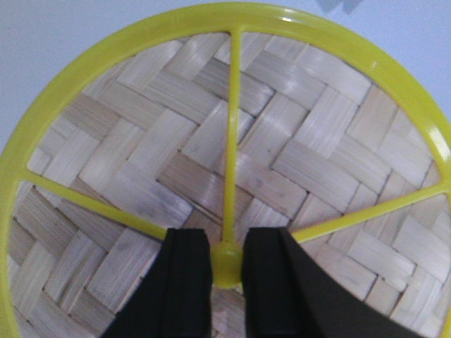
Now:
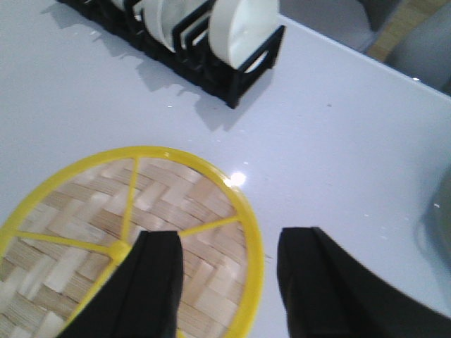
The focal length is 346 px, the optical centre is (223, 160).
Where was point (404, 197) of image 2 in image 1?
out of view
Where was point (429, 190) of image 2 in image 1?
out of view
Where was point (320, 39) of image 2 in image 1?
out of view
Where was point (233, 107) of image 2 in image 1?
out of view
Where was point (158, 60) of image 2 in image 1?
out of view
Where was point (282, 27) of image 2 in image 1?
out of view
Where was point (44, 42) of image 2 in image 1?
out of view
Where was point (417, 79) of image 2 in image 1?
out of view
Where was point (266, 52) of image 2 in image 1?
out of view
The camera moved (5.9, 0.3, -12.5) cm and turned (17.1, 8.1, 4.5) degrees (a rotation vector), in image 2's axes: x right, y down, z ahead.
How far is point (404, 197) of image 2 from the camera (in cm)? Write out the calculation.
Match in image 1: out of view, so can't triangulate
Depth ≈ 47.2 cm
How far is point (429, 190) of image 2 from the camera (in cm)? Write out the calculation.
Match in image 1: out of view, so can't triangulate
Depth ≈ 48.1 cm
